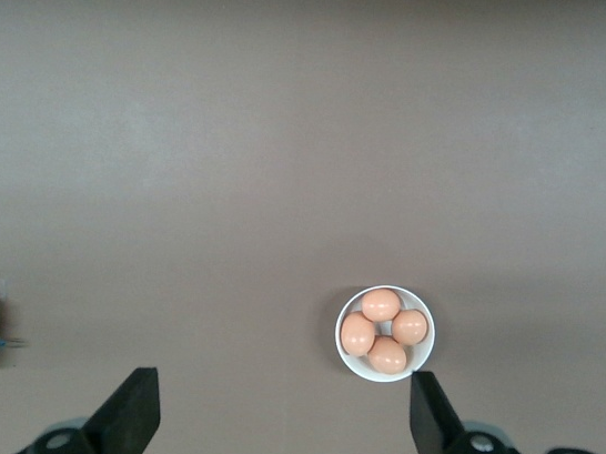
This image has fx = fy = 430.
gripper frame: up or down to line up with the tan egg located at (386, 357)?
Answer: Down
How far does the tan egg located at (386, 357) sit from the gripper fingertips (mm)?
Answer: 369 mm
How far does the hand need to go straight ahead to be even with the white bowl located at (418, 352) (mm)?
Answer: 346 mm
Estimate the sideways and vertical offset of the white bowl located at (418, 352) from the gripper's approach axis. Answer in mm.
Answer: Right by 139 mm; down by 139 mm
